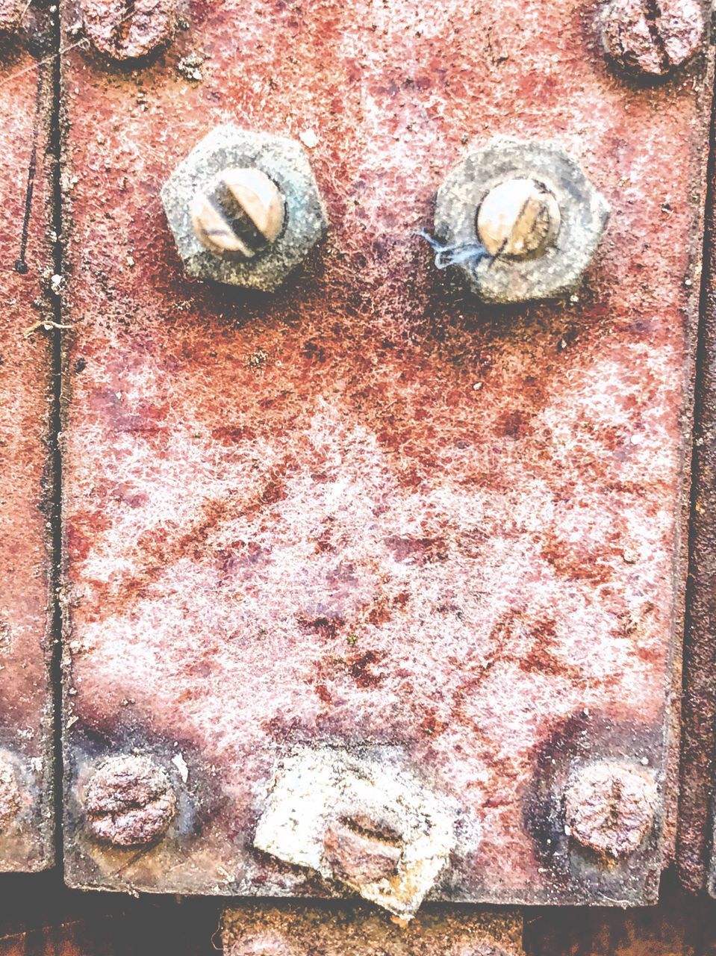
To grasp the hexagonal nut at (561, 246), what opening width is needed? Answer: approx. 11 mm
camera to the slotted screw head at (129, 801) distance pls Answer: approx. 77 mm
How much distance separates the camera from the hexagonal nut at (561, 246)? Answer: approx. 71 mm
